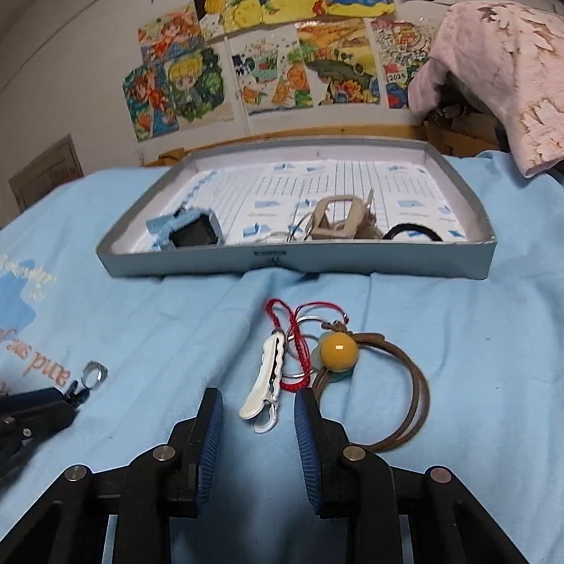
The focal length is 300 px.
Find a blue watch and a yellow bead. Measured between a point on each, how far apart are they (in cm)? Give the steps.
Blue watch: pixel (189, 229), depth ≈ 23.5 cm
Yellow bead: pixel (339, 351), depth ≈ 12.7 cm
Difference across the image ≈ 12.7 cm
Depth difference = 23.5 - 12.7 = 10.8 cm
Straight-line distance = √(difference across the image² + depth difference²) = √(12.7² + 10.8²) = 16.7 cm
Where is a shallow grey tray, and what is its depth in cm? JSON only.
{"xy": [301, 263], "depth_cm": 20.0}
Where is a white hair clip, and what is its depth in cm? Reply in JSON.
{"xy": [266, 386], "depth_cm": 12.7}
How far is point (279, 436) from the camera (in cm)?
11.4
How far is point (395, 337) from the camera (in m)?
0.130
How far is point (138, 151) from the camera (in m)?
1.178
